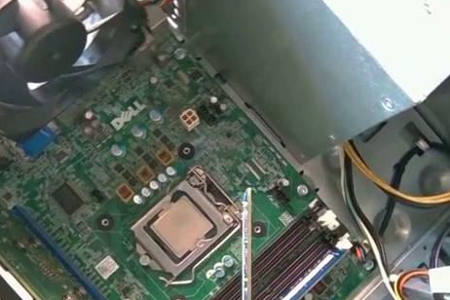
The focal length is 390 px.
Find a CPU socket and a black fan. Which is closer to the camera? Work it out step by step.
CPU socket: at (193, 219), depth ≈ 26.7 cm
Black fan: at (44, 49), depth ≈ 16.4 cm
Comparison: 16.4 < 26.7
Answer: black fan
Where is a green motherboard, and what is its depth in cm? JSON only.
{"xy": [109, 212], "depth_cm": 26.8}
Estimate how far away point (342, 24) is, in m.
0.14
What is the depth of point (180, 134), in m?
0.28
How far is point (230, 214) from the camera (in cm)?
27.3
